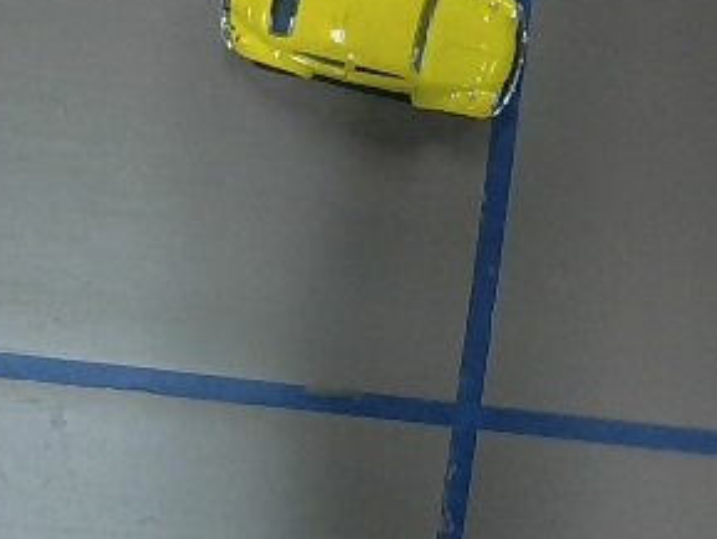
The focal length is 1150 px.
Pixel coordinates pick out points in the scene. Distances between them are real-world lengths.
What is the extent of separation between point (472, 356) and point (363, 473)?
0.208 ft

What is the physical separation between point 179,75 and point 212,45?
0.66 inches

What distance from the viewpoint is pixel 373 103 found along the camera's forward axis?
447 mm

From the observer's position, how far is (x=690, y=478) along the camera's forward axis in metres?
0.47

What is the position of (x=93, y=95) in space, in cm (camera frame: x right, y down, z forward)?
(-10.2, -6.7, 43.5)

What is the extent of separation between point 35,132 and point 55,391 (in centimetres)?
10.1

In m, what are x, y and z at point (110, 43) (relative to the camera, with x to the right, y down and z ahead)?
(-0.095, -0.087, 0.434)

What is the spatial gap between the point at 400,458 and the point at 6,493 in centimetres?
15.8

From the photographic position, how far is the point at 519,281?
459mm

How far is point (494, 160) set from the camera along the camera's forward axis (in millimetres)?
454

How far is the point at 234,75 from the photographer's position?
0.44 metres

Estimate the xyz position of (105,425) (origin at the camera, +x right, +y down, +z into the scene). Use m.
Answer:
(-0.100, 0.062, 0.449)

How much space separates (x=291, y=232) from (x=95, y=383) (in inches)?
3.84

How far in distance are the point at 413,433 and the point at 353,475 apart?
0.03 m

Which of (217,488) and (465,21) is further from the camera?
(217,488)

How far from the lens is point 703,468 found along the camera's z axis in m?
0.47

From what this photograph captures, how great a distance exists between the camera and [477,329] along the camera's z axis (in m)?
0.46

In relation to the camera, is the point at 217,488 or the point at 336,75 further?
the point at 217,488

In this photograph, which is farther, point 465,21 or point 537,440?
point 537,440

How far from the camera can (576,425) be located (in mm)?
467

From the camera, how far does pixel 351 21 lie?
1.334 ft
